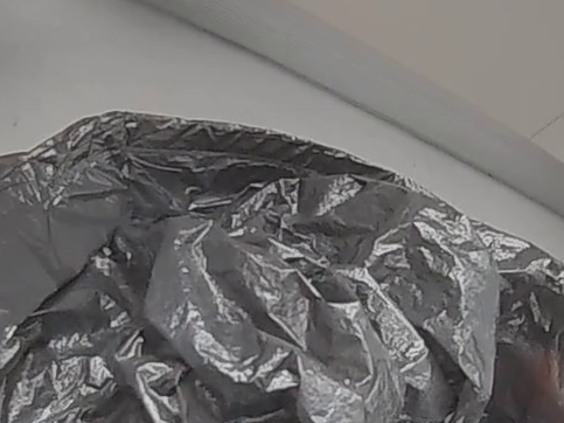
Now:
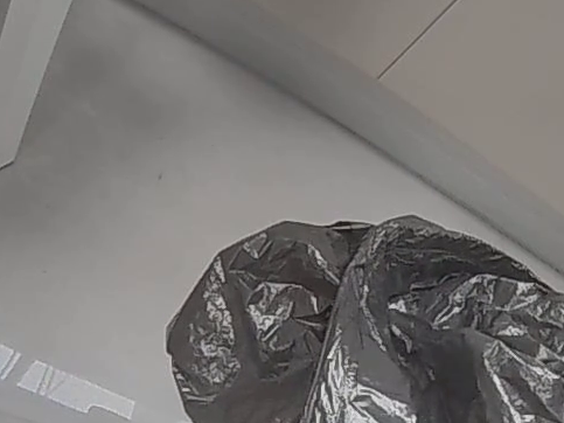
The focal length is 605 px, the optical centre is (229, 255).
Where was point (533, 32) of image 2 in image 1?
out of view
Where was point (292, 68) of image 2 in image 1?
out of view
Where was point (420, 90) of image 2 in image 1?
out of view
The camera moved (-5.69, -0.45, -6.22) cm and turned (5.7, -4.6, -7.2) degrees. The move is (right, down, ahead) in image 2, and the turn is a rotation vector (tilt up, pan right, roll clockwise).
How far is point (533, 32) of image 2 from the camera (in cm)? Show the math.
In image 1: out of view, so can't triangulate
Depth by eye ≈ 51.0 cm
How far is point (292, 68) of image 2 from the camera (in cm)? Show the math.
In image 1: out of view, so can't triangulate
Depth by eye ≈ 66.5 cm
